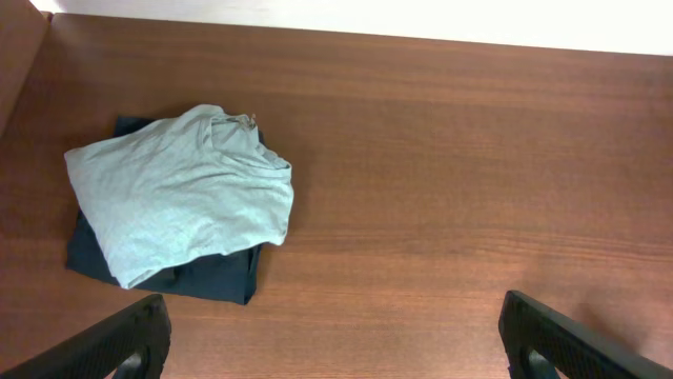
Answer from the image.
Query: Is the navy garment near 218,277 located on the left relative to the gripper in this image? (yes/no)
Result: yes
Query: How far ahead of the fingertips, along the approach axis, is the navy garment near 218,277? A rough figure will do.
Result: Approximately 0.28 m.
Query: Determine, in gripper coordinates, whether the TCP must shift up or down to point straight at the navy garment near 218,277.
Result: Down.
